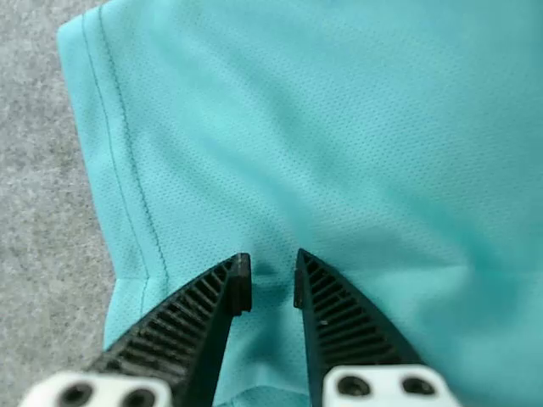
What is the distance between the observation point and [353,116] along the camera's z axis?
0.400 feet

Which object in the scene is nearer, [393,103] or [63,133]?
[393,103]

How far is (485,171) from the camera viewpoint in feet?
0.372

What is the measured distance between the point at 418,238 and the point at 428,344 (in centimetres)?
3.1

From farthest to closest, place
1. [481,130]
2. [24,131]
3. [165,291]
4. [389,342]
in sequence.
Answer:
[24,131]
[165,291]
[481,130]
[389,342]

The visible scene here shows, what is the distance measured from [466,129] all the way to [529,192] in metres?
0.025

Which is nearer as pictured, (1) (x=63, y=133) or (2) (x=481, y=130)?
(2) (x=481, y=130)

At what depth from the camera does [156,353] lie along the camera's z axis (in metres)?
0.085

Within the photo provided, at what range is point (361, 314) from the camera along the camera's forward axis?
95mm

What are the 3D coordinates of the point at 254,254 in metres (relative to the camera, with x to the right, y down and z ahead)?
(-0.002, 0.019, 0.129)

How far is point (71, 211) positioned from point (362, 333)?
0.117m

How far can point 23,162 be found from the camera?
157 mm

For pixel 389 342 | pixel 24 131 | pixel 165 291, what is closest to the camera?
pixel 389 342

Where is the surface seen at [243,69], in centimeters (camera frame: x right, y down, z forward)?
(-0.6, -4.4, 13.1)

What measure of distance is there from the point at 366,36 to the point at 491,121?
0.148ft

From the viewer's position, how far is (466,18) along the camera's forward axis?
11.5 cm

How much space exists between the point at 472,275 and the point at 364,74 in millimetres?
69

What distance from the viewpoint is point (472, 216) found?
0.114 m

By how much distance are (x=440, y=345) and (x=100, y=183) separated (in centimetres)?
12.5

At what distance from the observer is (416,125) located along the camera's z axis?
11.7cm

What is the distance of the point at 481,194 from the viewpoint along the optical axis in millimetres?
114

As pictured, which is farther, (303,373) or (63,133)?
(63,133)

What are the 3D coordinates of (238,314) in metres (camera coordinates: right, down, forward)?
(-0.007, 0.035, 0.118)
